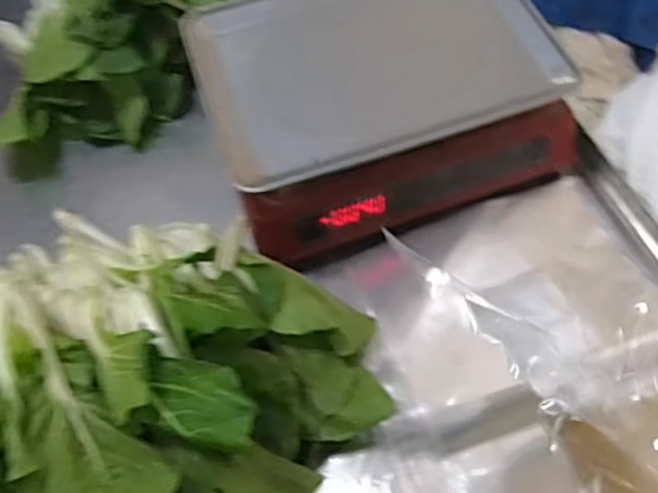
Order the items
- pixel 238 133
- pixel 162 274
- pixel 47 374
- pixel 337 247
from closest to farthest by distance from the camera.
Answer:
pixel 47 374, pixel 162 274, pixel 238 133, pixel 337 247

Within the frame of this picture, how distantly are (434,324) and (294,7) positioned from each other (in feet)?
1.162

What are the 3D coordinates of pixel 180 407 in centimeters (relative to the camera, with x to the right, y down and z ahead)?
(-9.1, 10.1, 43.9)

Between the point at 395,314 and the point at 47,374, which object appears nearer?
the point at 47,374

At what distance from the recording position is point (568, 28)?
75.8 centimetres

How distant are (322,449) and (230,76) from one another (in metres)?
0.342

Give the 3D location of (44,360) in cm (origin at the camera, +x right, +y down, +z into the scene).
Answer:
(-18.3, 7.3, 46.5)

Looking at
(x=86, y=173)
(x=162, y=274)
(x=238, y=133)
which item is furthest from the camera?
(x=86, y=173)

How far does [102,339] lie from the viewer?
19.37 inches

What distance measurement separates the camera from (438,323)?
0.586m

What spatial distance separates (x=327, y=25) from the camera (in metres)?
0.666

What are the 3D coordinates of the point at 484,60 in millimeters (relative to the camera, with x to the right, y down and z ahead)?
(151, -180, 612)

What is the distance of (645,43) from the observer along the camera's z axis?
2.303 feet

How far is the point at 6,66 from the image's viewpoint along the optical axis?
868 mm

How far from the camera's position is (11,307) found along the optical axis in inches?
19.18

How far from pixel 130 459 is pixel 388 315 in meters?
0.242

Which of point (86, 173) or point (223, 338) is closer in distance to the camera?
point (223, 338)

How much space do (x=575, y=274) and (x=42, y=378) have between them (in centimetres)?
42.5

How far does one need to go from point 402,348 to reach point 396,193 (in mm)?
141

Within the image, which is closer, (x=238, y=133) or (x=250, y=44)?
(x=238, y=133)

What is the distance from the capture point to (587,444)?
385 millimetres

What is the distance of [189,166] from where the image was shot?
755 millimetres

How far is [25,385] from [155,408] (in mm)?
81
